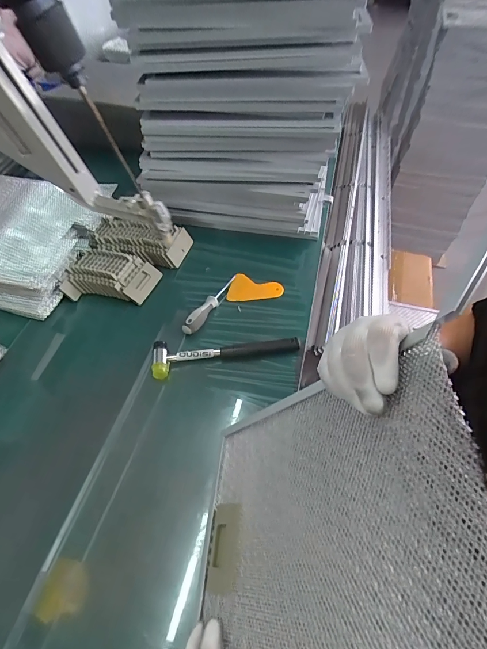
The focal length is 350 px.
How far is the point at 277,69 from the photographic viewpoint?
51.5 cm

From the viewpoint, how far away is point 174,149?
63.0 cm

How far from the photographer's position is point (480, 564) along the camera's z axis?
19.5 centimetres

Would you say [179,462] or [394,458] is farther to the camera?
[179,462]

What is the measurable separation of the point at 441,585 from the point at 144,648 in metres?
0.969

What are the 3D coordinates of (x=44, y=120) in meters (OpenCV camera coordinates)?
(-0.136, -0.139, 0.236)

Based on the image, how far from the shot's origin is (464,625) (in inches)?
7.64

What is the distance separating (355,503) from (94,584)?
0.891 m

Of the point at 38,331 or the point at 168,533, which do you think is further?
the point at 168,533

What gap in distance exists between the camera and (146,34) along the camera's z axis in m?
0.490

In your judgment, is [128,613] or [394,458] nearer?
[394,458]

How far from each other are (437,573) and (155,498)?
0.934 m

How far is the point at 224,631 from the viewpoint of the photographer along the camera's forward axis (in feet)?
1.123

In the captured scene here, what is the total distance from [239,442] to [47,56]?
0.412 m

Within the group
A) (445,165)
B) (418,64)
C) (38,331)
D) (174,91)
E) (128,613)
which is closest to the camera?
(174,91)

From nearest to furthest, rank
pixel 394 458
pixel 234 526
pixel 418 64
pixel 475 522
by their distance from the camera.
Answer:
pixel 475 522
pixel 394 458
pixel 234 526
pixel 418 64

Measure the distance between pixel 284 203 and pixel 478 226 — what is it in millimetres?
995

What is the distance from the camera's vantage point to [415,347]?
0.882 ft

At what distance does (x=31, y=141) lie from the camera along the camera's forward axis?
0.237 meters

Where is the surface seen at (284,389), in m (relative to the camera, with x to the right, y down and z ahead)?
(0.143, 0.227, 1.207)

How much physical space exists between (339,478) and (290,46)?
0.556m

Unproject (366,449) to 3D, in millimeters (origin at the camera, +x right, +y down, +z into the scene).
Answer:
(102, 103, 287)

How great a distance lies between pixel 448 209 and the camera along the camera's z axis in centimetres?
145.4
